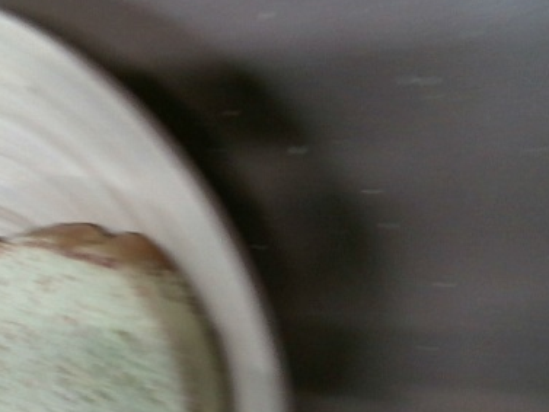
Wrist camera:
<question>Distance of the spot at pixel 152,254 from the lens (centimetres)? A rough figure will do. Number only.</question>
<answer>19</answer>
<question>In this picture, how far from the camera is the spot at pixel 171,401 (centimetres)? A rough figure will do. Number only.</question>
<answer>19</answer>
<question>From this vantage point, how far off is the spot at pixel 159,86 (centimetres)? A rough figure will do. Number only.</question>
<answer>21</answer>
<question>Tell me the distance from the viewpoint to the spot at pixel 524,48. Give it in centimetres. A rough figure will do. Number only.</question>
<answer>17</answer>
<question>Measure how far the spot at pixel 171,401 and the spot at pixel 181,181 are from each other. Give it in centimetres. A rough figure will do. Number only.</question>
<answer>8</answer>
